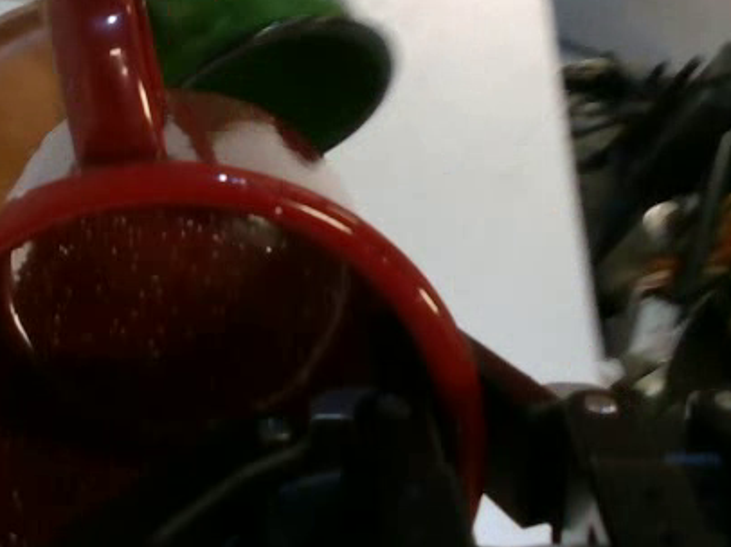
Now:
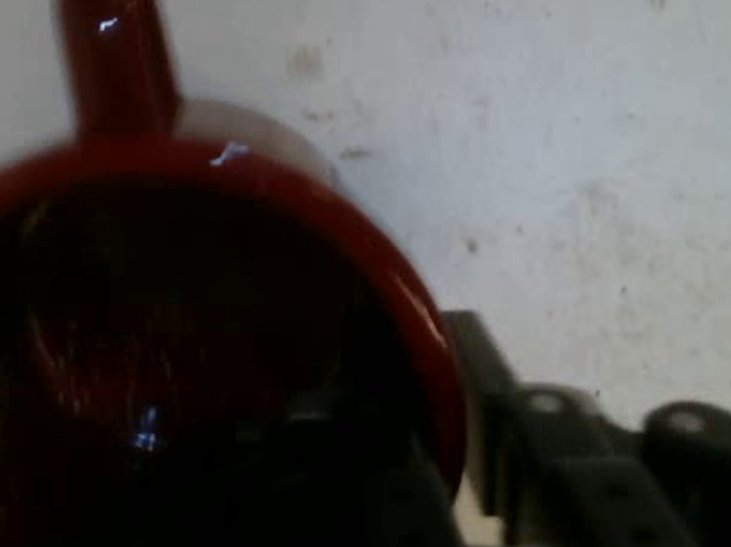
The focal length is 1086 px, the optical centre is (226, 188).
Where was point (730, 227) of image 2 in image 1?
out of view
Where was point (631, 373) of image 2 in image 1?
out of view
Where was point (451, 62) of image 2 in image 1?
out of view
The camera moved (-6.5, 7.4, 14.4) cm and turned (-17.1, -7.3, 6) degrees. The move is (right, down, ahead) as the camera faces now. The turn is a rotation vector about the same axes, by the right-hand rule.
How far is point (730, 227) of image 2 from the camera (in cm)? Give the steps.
In image 1: out of view, so can't triangulate
Depth by eye ≈ 25.5 cm
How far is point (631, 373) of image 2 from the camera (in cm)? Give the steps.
In image 1: out of view, so can't triangulate
Depth by eye ≈ 25.4 cm
